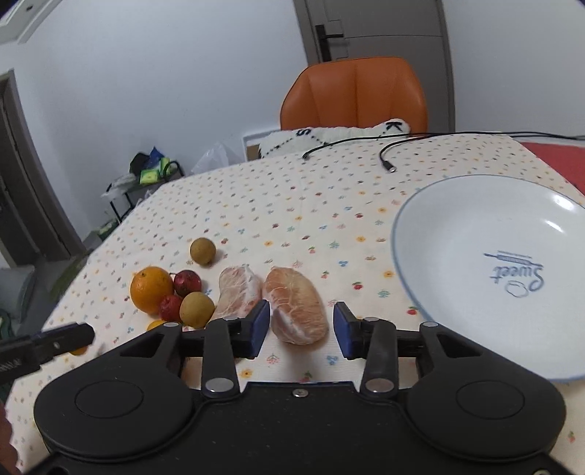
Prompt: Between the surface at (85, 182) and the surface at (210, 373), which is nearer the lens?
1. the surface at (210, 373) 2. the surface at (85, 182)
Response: 1.

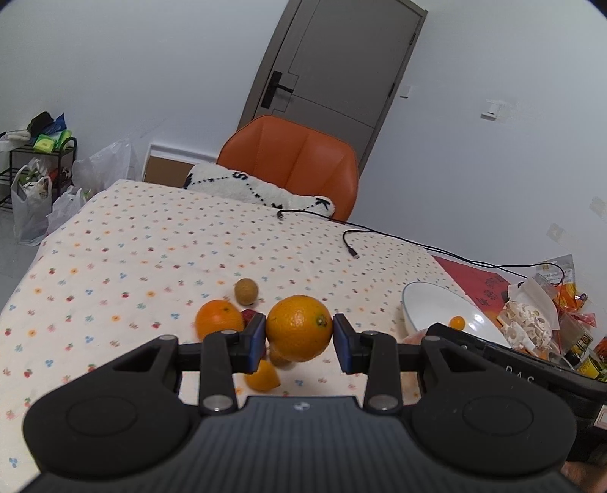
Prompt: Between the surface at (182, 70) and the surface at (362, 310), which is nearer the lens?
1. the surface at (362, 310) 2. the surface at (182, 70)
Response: 1.

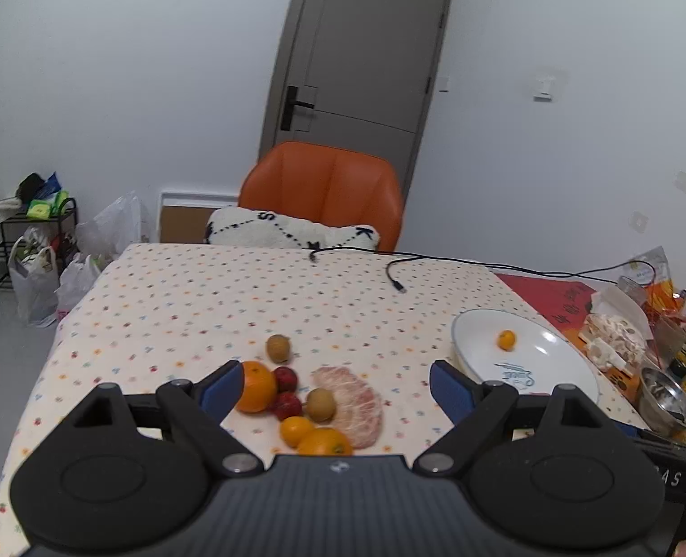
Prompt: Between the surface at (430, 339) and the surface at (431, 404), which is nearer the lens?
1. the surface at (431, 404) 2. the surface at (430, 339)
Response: 1.

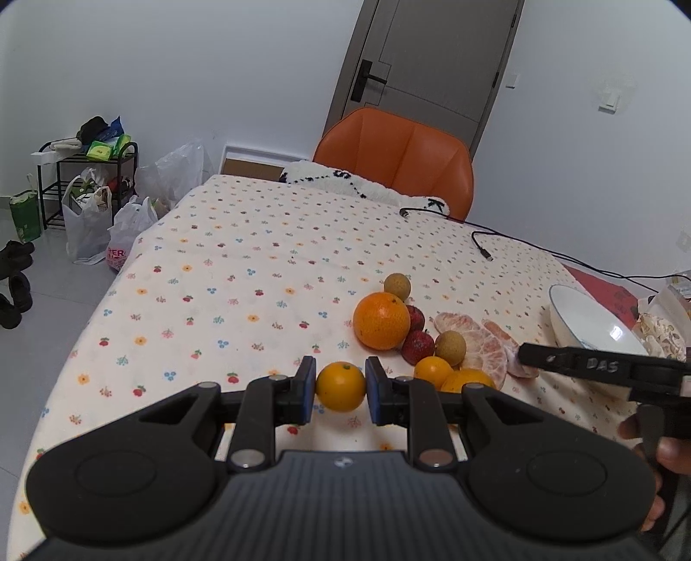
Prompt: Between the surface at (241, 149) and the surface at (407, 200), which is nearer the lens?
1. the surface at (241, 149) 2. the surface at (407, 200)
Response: 2.

